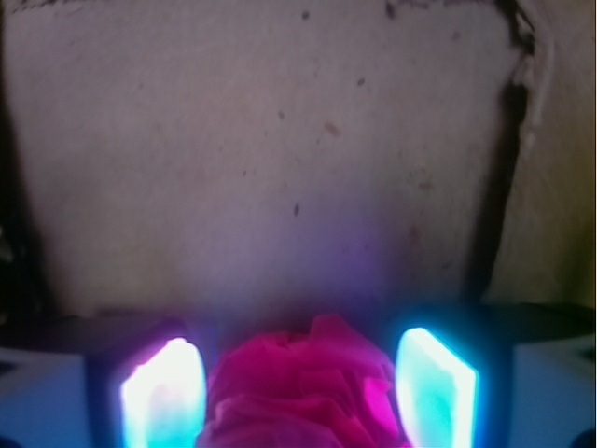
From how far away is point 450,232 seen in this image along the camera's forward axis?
0.225ft

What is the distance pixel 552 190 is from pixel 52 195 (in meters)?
0.104

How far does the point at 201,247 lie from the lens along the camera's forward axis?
0.064 metres

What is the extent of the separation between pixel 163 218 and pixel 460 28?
0.226ft

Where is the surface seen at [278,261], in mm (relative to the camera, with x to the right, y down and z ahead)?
(-1, 7, 66)

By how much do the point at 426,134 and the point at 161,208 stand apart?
5.6 cm

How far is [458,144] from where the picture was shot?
0.207ft

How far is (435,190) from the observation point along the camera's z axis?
0.066 m

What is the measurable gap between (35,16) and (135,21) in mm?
19

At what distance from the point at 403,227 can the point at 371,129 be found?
0.88 inches

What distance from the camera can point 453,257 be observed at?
70 mm

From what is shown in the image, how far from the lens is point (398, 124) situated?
0.202 feet

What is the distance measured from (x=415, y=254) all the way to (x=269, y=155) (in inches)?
1.56

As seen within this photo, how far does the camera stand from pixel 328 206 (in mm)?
65

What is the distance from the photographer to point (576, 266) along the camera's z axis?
6.7cm

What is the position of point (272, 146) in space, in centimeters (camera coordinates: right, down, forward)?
(-0.2, -1.6, 6.1)

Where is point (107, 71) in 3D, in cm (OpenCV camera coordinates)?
(-3.2, -2.9, 5.4)

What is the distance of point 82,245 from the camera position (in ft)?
0.200
